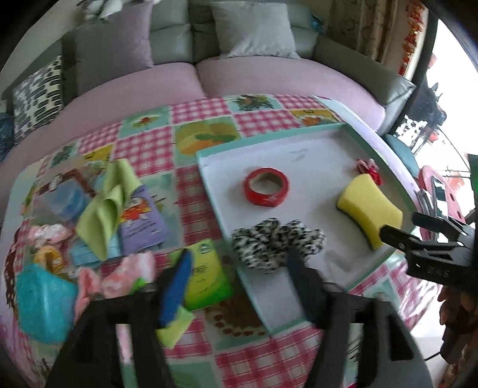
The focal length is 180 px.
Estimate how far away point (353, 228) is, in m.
0.210
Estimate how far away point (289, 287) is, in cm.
17.7
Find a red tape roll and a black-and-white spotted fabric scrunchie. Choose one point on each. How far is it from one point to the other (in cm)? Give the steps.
Red tape roll: at (266, 191), depth ≈ 23.7 cm
Black-and-white spotted fabric scrunchie: at (278, 245), depth ≈ 17.3 cm
Difference across the image ≈ 5.7 cm
Depth difference = 23.7 - 17.3 = 6.4 cm
Distance = sqrt(difference across the image^2 + depth difference^2) = sqrt(5.7^2 + 6.4^2) = 8.6 cm
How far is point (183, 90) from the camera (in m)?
0.438
